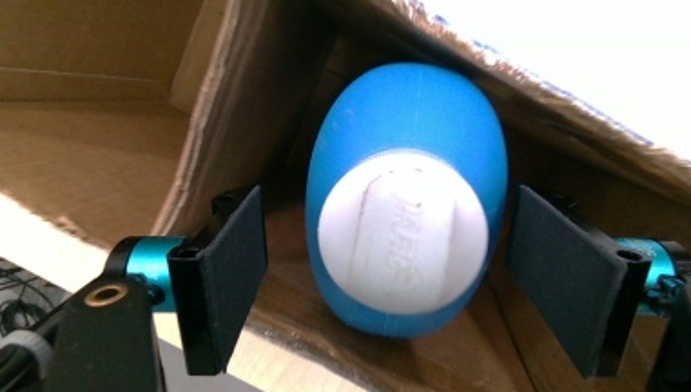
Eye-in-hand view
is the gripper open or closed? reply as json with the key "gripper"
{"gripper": "open"}
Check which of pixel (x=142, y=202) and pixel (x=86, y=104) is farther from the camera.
pixel (x=86, y=104)
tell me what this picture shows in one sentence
a blue container with a round white cap sits in a cardboard compartment, with a black gripper finger on each side of it.
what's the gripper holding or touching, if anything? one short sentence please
it doesn't look like it's holding anything.
